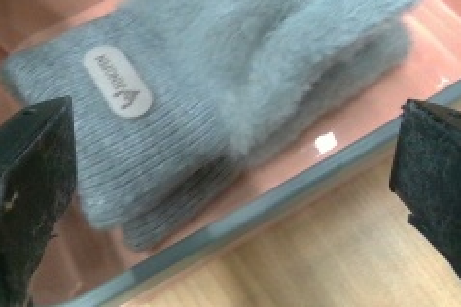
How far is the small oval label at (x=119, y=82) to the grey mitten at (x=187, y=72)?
About 0.027 m
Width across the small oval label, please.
About 0.015 m
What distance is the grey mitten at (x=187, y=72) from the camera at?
About 0.167 m
